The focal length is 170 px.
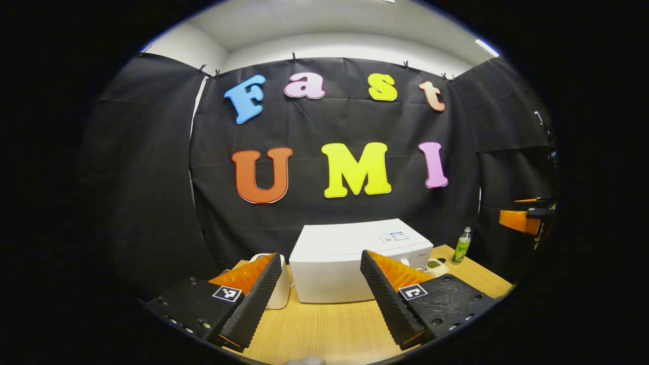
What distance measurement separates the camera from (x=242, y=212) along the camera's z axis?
0.687 metres

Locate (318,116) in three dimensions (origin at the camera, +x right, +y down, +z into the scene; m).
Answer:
(-0.023, -0.384, 0.732)

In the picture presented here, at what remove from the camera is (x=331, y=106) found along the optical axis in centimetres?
73.2

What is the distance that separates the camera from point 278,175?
714 millimetres

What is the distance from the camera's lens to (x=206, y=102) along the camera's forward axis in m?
0.643

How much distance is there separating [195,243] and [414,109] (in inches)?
57.03

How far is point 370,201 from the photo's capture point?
75.2 cm

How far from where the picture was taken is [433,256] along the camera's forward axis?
560mm

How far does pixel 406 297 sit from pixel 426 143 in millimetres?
911

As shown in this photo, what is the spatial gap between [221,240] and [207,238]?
0.280 feet

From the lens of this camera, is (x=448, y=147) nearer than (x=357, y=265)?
No

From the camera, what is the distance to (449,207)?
72.2 cm

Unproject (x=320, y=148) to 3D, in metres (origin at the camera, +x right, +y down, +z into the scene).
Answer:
(-0.012, -0.192, 0.737)

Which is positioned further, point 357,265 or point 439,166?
point 439,166

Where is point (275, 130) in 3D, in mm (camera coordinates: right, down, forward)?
(-232, -301, 713)

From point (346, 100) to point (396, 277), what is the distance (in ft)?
2.860

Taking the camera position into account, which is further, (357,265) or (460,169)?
(460,169)

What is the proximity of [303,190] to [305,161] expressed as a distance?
15.0 cm

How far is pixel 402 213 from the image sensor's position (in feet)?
2.439

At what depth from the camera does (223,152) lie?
67.6 cm

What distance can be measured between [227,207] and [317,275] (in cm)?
56.5
